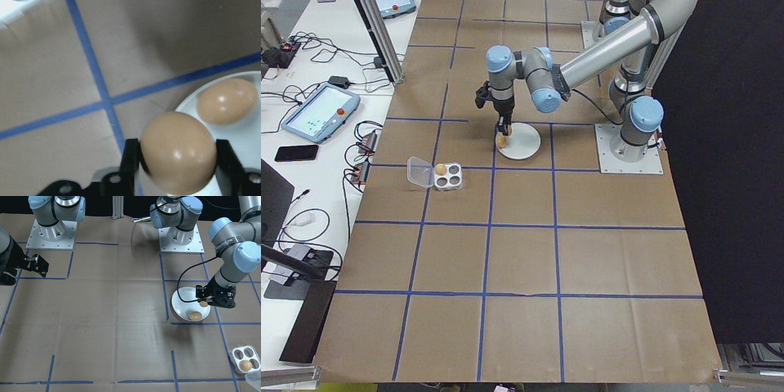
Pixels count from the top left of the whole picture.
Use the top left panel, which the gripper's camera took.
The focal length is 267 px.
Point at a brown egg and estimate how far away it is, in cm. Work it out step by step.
Location: (178, 153)
Opposite edges: (151, 121), (206, 185)
Span in the image = √((206 − 151)² + (185 − 121)²) = 84 px
Physical span ≈ 4.3 cm
Distance from the camera = focal length × physical span ÷ span in the image = 267 × 4.3 ÷ 84 = 13.7 cm
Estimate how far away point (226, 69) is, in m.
0.27
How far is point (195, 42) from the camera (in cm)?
27.0
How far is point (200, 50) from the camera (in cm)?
27.1
